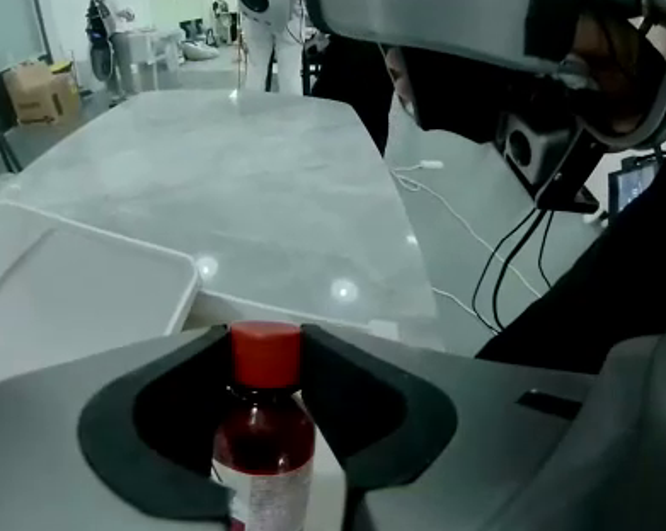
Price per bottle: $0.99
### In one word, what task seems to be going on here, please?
Grasping

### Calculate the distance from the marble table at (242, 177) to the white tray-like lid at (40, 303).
They're about 31.7 cm apart.

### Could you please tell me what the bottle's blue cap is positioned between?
The cap is red, and it's between the dark gripper jaws.

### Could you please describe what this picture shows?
A gripper with dark jaws holds a small bottle near a glossy pale table with a white tray, with robotic equipment and cables in the room beyond.

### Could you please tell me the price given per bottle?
$0.99

